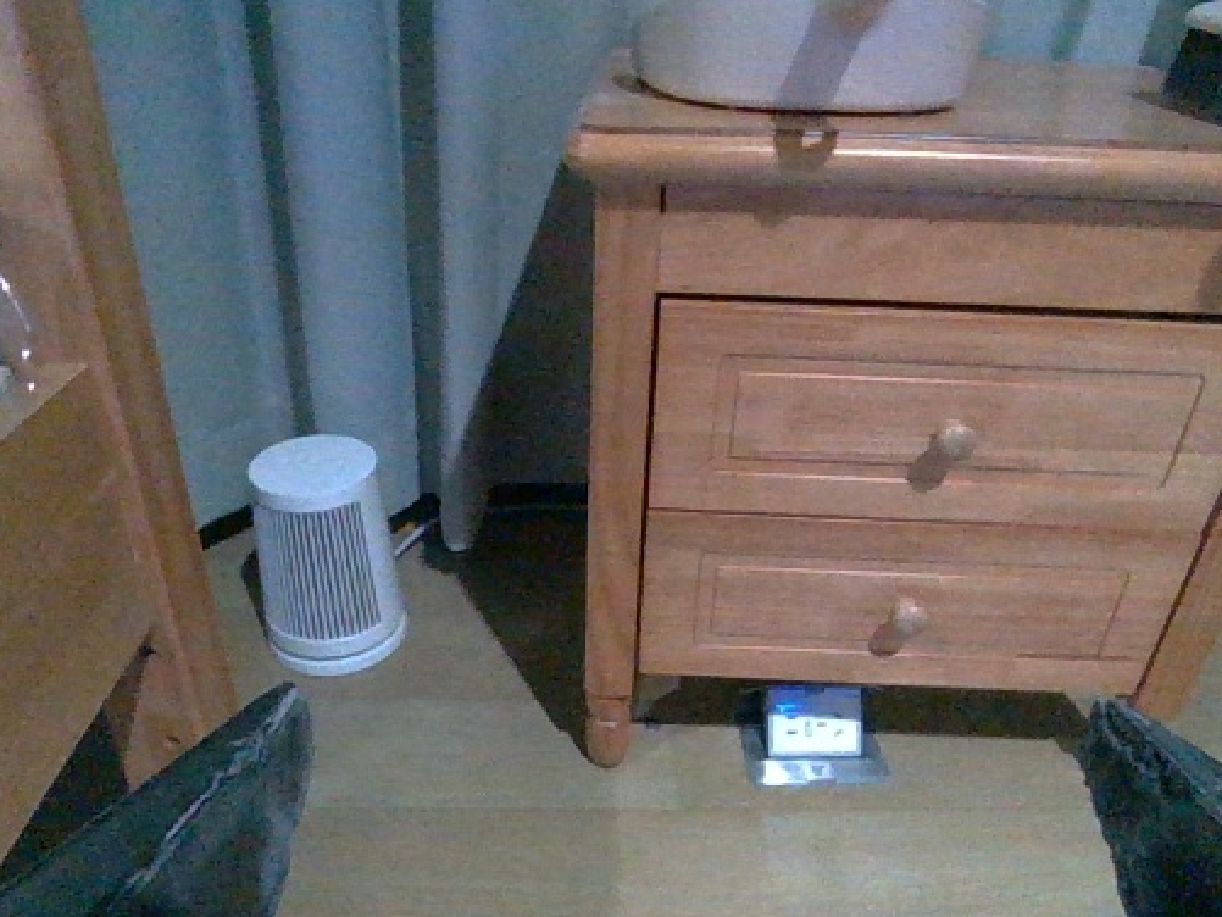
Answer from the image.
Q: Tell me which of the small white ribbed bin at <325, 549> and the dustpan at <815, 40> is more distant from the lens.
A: the small white ribbed bin
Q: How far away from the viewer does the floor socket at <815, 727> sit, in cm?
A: 79 cm
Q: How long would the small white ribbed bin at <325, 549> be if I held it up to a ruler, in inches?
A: 9 in
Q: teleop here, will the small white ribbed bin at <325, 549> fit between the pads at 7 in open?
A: yep
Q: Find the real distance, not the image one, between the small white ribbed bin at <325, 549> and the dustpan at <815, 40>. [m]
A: 0.55 m
